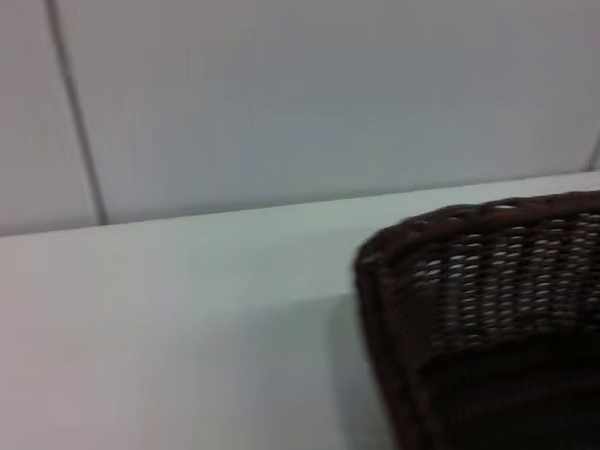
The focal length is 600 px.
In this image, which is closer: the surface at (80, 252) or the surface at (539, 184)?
surface at (80, 252)
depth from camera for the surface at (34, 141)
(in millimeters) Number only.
478
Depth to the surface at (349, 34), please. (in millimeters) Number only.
472
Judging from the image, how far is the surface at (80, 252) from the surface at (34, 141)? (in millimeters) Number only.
96
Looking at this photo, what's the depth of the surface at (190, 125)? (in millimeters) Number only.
497
